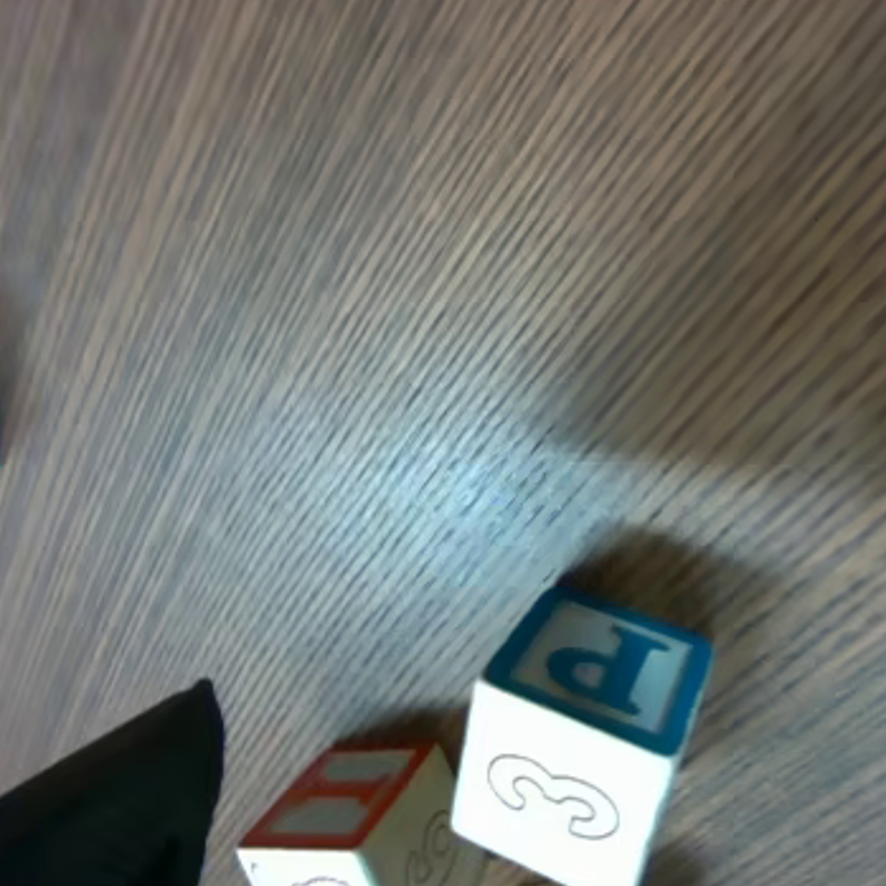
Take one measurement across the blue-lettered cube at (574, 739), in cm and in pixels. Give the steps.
Physical span ~ 2.9 cm
Edges: (472, 704), (674, 773)
Apparent span = sqrt((674 - 472)**2 + (773 - 704)**2) = 213 px
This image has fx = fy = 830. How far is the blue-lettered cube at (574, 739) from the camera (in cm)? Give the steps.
Distance = focal length * physical span / apparent span = 830 * 2.9 / 213 = 11.3 cm
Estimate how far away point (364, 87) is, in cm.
12.5
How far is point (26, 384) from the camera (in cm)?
17.2
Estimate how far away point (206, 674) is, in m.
0.181
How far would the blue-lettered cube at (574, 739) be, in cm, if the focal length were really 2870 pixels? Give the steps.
Distance = focal length * physical span / apparent span = 2870 * 2.9 / 213 = 39.1 cm
